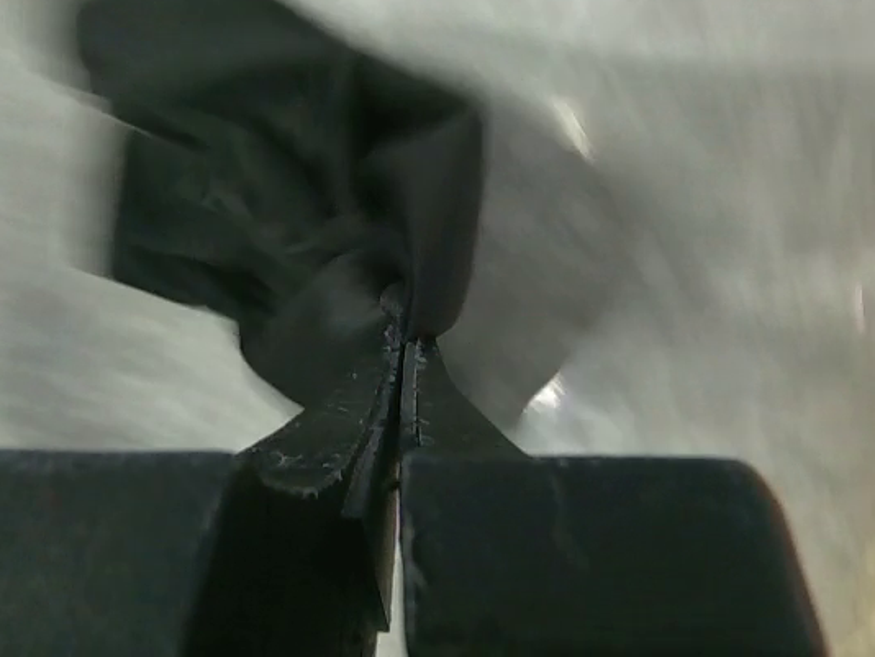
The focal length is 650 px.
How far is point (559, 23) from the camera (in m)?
0.325
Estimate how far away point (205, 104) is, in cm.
41.3
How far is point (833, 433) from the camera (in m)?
0.283
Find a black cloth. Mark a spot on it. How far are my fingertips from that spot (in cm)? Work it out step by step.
Where the fingertips would meet: pixel (406, 340), depth ≈ 14.9 cm
Black cloth: pixel (287, 153), depth ≈ 39.6 cm
Ahead = object depth - fingertip depth = 39.6 - 14.9 = 24.7 cm
Right of the fingertips ≈ -8.2 cm
Down from the fingertips ≈ -8.5 cm
Straight-line distance = sqrt(ahead^2 + right^2 + down^2) = sqrt(24.7^2 + (-8.2)^2 + (-8.5)^2) = 27.4 cm
